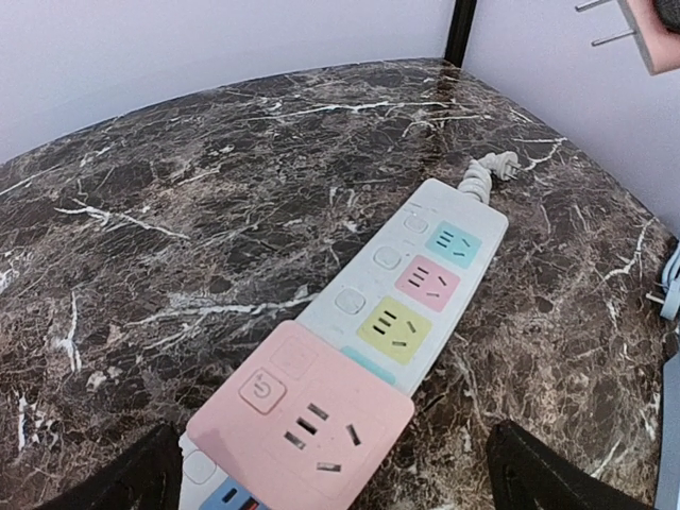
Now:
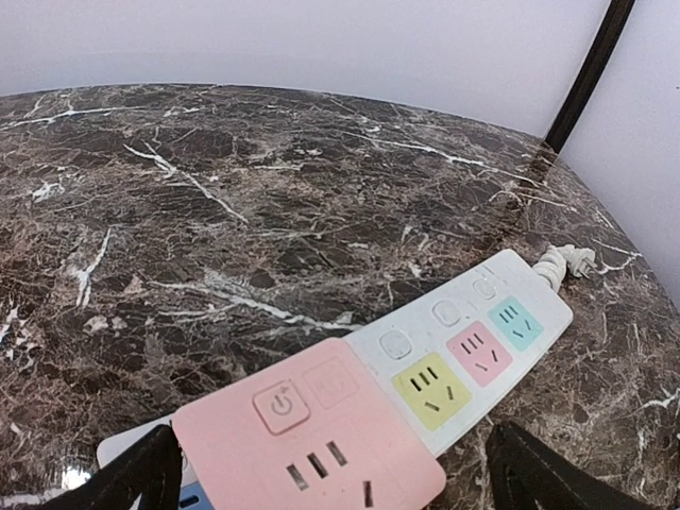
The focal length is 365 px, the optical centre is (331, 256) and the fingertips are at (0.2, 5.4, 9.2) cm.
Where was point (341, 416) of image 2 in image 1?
[311, 382]
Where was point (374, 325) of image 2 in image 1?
[326, 291]
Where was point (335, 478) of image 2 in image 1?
[323, 431]
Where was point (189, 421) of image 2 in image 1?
[198, 428]
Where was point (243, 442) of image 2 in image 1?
[244, 428]
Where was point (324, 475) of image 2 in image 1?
[314, 431]
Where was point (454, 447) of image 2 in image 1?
[434, 371]
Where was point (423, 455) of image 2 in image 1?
[388, 390]
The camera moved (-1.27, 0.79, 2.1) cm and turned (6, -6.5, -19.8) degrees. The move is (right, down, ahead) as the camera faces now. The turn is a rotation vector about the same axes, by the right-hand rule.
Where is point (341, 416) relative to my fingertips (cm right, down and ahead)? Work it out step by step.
In image 1: (311, 382)
Lens distortion: small
Without the rotation = (311, 382) rotated by (-6, 6.5, 19.8) degrees = (302, 417)
Shift in x = 302 - 341 = -39 px
Pixels from centre = 302 - 331 = -29 px
Depth = (focal length * move right - pixels from centre * move ahead) / shift = (365 * (-1.27) - (-29) * 2.1) / (-39) = (-463.55 - (-60.9)) / (-39) = -402.65 / (-39) = 10.3 cm
Right of the camera ~ 0.3 cm
Down from the camera ~ 4.8 cm
From the fingertips = (right, down, depth) - fingertips = (0.3, 4.8, 10.3) - (0.2, 5.4, 9.2) = (0.1, -0.6, 1.1) cm
Between the fingers? maybe
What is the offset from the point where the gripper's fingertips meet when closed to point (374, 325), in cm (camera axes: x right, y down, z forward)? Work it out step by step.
In image 1: (326, 291)
Lens distortion: small
Without the rotation = (326, 291) rotated by (-6, 6.5, 19.8) degrees = (349, 333)
Shift in x = 349 - 374 = -25 px
Pixels from centre = 349 - 331 = 18 px
Depth = (focal length * move right - pixels from centre * move ahead) / shift = (365 * (-1.27) - 18 * 2.1) / (-25) = (-463.55 - 37.8) / (-25) = -501.35 / (-25) = 20.1 cm
Right of the camera = (x - centre x) * depth / focal length = (374 - 331) * 20.1 / 365 = 2.4 cm
Down from the camera = (y - centre y) * depth / focal length = (325 - 256) * 20.1 / 365 = 3.8 cm
From the fingertips = (right, down, depth) - fingertips = (2.4, 3.8, 20.1) - (0.2, 5.4, 9.2) = (2.2, -1.6, 10.9) cm
Between the fingers? no
